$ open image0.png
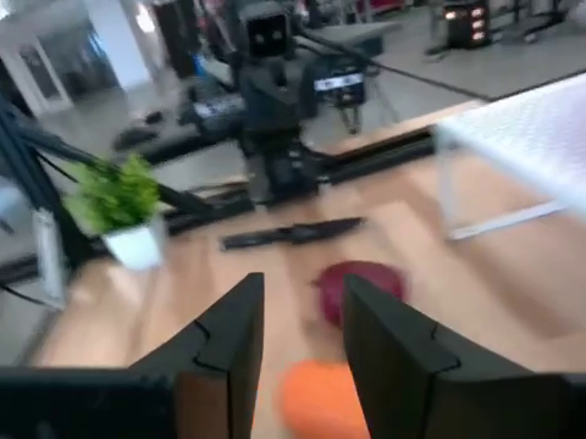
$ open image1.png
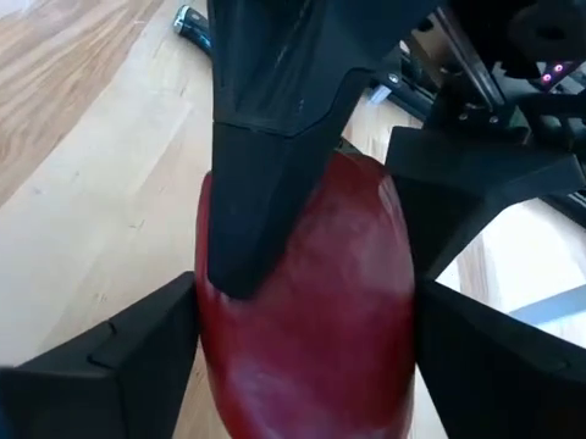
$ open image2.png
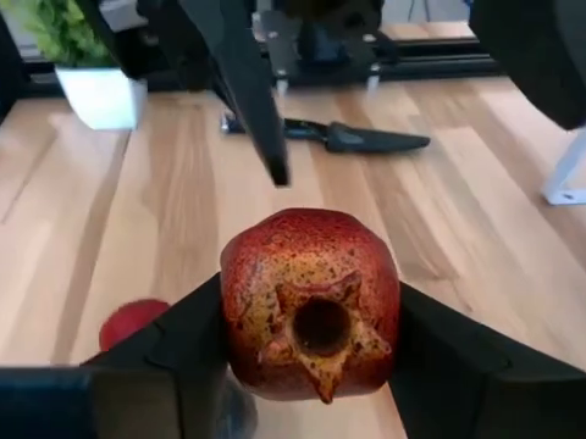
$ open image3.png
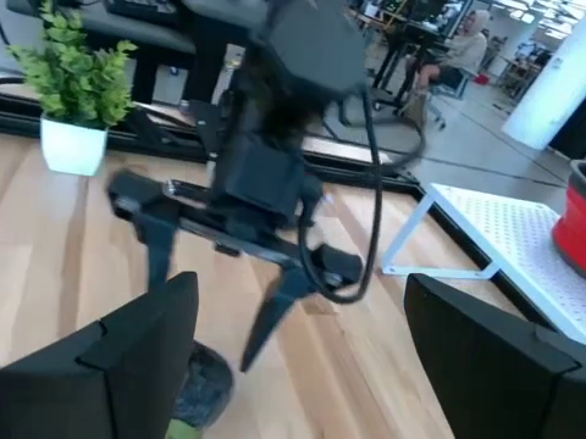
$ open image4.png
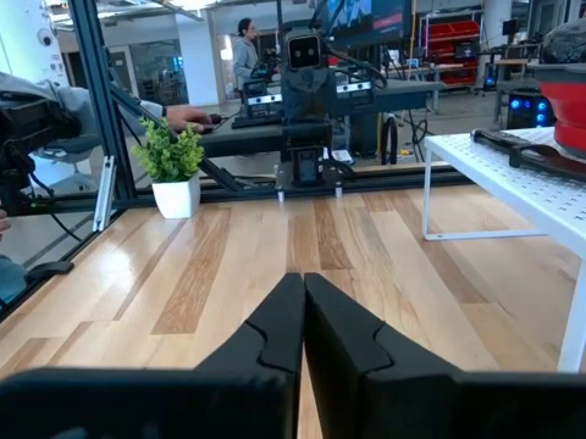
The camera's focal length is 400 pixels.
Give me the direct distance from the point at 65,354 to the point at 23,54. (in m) ~4.208 metres
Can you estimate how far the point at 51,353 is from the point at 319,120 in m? ~0.533 metres
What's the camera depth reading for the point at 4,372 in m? ~0.343 metres
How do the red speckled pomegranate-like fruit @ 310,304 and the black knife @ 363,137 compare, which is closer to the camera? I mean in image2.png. the red speckled pomegranate-like fruit
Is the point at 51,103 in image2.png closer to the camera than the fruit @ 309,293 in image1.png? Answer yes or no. no
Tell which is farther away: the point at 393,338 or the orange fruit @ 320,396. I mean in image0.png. the orange fruit @ 320,396
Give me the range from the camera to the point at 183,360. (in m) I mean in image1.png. ~0.087 metres
